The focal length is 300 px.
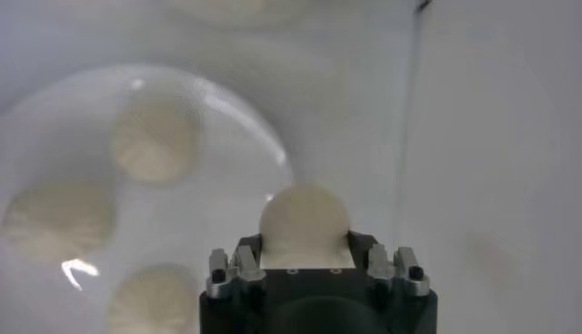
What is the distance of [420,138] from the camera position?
436mm

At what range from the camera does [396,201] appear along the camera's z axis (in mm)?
444

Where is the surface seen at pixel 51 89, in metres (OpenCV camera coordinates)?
(-0.221, -0.076, 0.271)

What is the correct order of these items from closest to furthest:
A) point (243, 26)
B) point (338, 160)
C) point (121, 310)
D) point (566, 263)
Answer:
point (566, 263), point (121, 310), point (243, 26), point (338, 160)

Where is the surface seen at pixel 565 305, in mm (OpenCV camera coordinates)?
(240, 117, 262)

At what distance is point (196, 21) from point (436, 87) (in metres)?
0.329

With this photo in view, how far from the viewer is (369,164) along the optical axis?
42.5cm

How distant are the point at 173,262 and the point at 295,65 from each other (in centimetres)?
27.5

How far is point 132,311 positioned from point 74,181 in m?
0.142

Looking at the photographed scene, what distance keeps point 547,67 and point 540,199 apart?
0.136m

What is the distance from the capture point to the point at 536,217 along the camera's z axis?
11.45 inches

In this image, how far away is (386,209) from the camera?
43.6 centimetres

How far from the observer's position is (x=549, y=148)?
291mm

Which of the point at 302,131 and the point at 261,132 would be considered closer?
the point at 261,132

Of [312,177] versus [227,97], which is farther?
[312,177]

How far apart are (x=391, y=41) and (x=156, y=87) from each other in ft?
1.090

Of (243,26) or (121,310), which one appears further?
(243,26)

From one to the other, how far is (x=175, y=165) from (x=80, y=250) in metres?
0.121

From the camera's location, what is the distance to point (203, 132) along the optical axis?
0.331 m

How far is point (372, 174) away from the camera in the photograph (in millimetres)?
427

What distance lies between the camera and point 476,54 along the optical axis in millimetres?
376

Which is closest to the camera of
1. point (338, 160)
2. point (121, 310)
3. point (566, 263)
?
point (566, 263)

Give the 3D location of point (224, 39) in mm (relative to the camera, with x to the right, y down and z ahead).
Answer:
(-81, -155, 348)
